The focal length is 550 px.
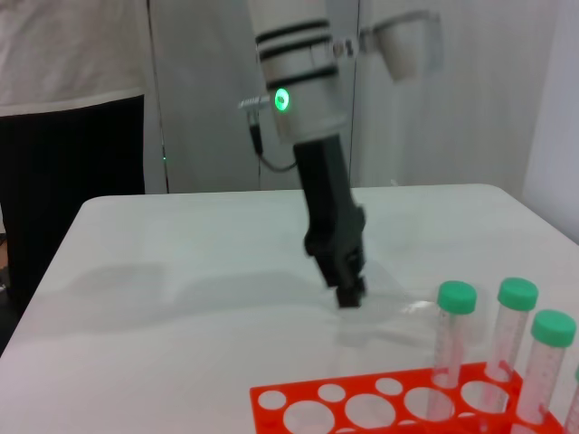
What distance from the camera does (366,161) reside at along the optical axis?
151.1 centimetres

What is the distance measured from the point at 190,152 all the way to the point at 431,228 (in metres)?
1.102

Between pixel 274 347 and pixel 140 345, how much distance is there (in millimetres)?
114

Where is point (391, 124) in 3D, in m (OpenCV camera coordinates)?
(0.228, -0.224, 1.306)

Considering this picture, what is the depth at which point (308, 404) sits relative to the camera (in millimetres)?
358

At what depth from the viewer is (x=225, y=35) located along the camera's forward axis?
5.018ft

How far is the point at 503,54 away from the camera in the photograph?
831 millimetres

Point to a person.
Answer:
(73, 136)

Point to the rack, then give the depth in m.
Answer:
(362, 408), 0.343 m

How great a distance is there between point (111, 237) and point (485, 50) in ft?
2.088

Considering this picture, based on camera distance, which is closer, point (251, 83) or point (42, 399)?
point (42, 399)

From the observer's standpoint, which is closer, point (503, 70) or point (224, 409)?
point (224, 409)

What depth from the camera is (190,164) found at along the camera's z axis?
1.688 metres

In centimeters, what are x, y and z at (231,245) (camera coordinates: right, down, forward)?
(-7.6, 3.2, 64.4)

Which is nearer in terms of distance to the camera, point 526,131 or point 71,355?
point 71,355

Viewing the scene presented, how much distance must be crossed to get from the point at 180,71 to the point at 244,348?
124.4cm

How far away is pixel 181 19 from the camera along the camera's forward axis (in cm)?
150.1

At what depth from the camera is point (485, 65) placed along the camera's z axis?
882 mm

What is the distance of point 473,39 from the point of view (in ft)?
2.992
